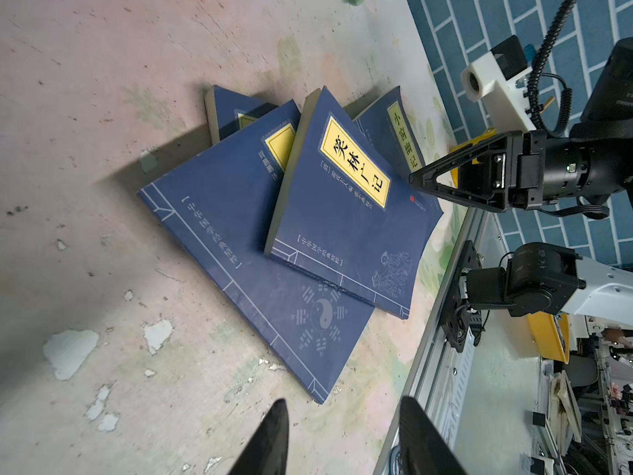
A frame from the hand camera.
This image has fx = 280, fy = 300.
Prompt: If arms enter from the left and right edges of the photo and the nearer arm always does the grasp, should the right arm take the navy book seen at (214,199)?
Response: no

Prompt: Measuring the gap starting at the navy book and ending at the gripper, which direction would the ruler point, from the camera's view, right or left?
Response: right

